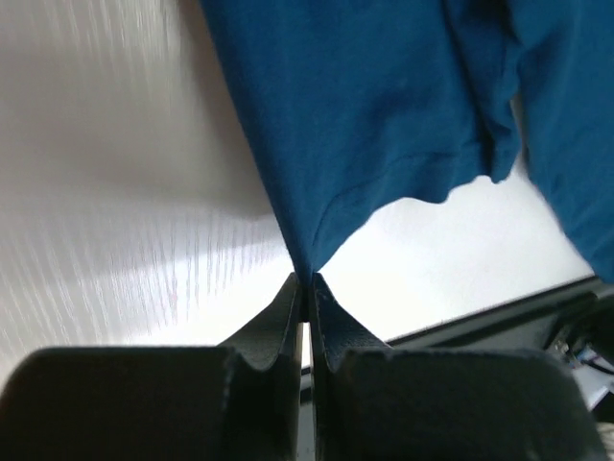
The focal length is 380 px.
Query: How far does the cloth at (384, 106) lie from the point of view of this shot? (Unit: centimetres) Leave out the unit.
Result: 15.1
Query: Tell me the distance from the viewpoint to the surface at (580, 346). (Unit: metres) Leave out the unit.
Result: 0.414
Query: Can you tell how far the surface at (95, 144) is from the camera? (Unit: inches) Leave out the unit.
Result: 4.5
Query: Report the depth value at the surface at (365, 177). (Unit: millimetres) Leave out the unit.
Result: 162
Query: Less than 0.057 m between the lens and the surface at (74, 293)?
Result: no
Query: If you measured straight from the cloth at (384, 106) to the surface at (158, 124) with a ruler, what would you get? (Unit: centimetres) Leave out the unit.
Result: 8.7
